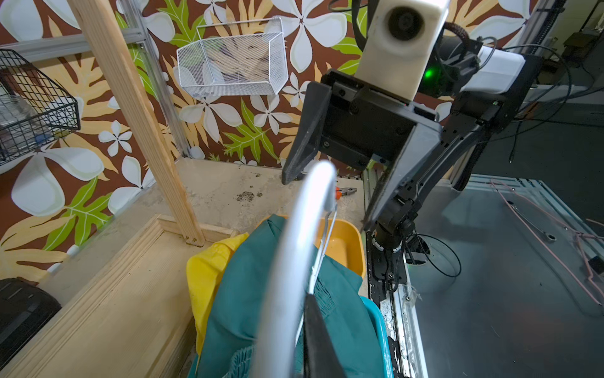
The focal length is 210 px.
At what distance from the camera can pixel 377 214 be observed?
14.0 cm

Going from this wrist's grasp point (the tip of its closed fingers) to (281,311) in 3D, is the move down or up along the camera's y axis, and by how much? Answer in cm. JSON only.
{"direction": "up", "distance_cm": 2.4}

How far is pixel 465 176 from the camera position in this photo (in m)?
0.66

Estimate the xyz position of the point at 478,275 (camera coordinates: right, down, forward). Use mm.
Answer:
(402, 187, 479)

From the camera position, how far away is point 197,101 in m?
0.76

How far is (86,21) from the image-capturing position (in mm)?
260

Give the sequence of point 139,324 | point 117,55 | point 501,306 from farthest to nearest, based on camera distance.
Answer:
point 501,306
point 139,324
point 117,55

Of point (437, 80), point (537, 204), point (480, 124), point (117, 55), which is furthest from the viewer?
point (537, 204)

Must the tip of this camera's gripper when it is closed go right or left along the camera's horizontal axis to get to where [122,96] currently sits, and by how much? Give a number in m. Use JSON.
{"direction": "left", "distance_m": 0.266}

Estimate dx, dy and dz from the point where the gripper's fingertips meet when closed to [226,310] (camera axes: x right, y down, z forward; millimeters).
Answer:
(-96, 99, 179)

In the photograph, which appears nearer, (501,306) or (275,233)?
(275,233)

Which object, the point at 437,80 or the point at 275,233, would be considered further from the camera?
the point at 275,233

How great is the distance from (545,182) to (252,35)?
41.00 inches

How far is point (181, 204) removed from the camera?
0.44 m

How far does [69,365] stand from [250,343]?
0.36 meters

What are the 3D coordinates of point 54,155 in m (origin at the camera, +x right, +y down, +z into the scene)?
(-0.573, -0.068, 0.492)

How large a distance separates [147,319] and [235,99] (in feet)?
2.00

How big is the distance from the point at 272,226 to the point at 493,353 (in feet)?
1.45

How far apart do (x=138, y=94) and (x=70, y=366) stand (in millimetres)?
439

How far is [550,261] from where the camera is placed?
50.1cm

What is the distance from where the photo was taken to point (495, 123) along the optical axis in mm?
376

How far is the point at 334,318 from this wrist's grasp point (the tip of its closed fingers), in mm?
251

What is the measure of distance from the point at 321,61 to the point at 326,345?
64.8 cm

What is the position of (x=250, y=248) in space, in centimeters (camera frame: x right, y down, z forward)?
(-7.7, 8.8, 32.5)

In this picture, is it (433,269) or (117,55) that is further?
(433,269)

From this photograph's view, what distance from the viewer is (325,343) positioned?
0.07m

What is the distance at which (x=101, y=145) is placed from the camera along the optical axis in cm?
58.7
